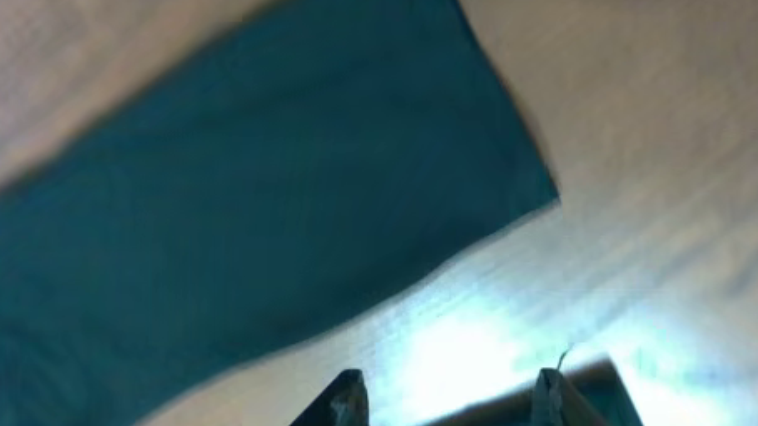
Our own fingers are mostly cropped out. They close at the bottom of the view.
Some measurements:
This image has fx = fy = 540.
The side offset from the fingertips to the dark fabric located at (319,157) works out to 5.8 centimeters left.
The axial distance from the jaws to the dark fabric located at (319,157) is 15.2 centimeters.
